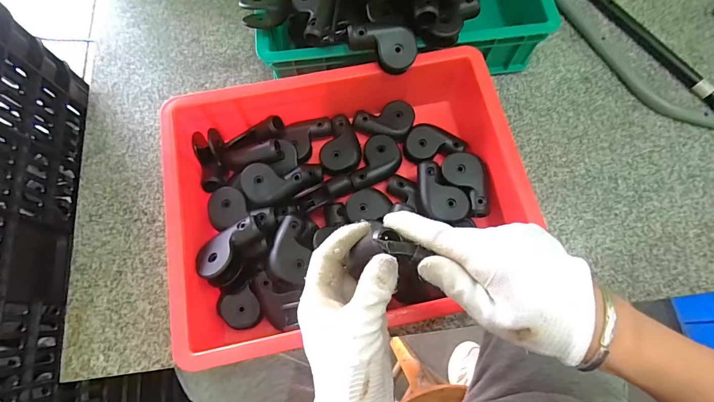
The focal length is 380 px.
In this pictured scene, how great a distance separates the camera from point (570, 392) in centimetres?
45.8

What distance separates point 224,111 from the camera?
1.341 feet

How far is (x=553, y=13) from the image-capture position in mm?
422

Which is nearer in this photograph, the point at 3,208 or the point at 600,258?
the point at 3,208

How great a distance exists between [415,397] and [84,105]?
24.03 inches

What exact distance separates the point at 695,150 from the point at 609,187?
0.405 feet

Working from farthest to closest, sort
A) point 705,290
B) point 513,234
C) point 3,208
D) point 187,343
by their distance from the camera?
point 705,290 > point 3,208 > point 187,343 > point 513,234

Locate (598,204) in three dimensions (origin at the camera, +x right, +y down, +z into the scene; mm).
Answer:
(282, 4, 442)

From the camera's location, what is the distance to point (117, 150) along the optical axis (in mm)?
460

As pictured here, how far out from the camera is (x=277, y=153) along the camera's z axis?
40.5 centimetres

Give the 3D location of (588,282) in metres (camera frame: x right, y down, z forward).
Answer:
(0.147, 0.052, 0.240)

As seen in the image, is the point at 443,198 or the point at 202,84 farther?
the point at 202,84

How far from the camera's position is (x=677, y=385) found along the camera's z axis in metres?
0.232

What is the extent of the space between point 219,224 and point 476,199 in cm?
26.7

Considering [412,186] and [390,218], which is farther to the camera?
[412,186]

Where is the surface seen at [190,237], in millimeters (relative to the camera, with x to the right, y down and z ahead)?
(-158, 35, 360)

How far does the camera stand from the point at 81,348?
395 mm

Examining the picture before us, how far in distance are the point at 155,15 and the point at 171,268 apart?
15.05 inches

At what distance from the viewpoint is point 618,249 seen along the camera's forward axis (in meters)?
0.425

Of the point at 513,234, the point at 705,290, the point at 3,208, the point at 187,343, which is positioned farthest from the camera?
the point at 705,290

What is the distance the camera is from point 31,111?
1.355 ft

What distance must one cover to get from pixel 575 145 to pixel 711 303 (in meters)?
0.890

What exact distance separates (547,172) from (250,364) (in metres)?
0.428
